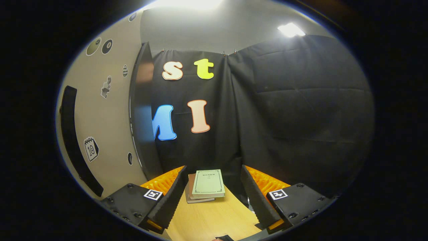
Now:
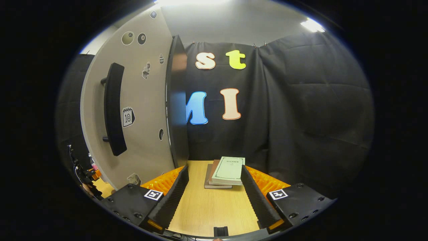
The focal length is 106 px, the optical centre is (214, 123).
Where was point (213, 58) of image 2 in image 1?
[181, 68]
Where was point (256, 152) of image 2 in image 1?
[230, 162]
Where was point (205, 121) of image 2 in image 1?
[174, 136]
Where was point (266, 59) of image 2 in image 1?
[235, 68]
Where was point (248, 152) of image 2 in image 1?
[222, 163]
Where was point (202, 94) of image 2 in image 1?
[169, 107]
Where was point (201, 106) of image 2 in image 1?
[168, 120]
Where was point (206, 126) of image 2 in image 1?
[175, 141]
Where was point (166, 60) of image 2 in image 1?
[131, 71]
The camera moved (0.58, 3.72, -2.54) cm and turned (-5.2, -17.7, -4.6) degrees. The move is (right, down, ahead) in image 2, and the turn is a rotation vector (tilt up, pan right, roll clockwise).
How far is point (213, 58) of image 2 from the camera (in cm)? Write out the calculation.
In image 1: (181, 68)
Lens distortion: too large to triangulate
Depth by eye ≈ 78.0 cm
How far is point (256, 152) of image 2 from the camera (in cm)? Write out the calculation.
In image 1: (230, 162)
Lens distortion: too large to triangulate
Depth by eye ≈ 83.6 cm
